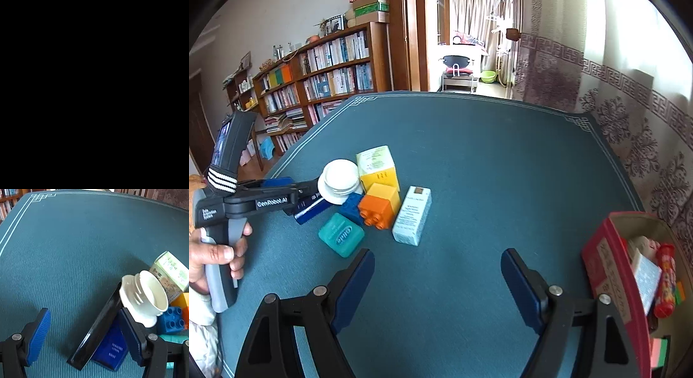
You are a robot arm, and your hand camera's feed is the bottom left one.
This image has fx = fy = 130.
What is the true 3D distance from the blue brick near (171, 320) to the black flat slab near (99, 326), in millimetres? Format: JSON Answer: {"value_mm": 83}
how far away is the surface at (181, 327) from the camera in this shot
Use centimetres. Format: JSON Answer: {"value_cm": 12}
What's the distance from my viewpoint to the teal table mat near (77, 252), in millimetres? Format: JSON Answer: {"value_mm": 198}
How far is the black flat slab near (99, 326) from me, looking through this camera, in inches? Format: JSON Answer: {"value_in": 5}
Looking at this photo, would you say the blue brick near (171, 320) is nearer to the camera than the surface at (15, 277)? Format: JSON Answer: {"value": true}
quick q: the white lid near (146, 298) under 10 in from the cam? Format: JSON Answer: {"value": true}
